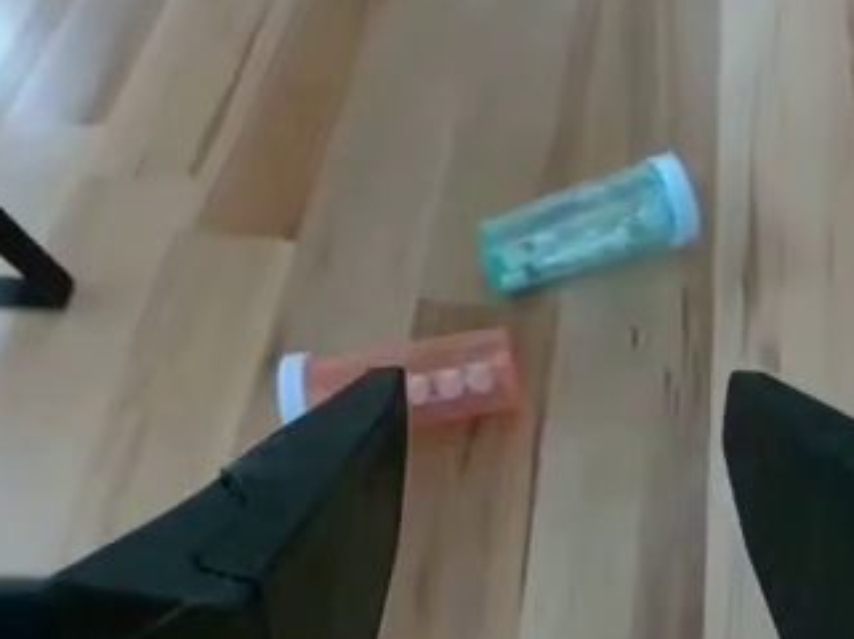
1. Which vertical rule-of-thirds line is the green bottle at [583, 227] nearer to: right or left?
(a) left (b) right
(b) right
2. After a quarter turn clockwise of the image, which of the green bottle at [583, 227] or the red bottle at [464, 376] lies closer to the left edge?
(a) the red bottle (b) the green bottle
(a) the red bottle
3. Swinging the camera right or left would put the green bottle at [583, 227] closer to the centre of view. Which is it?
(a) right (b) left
(a) right
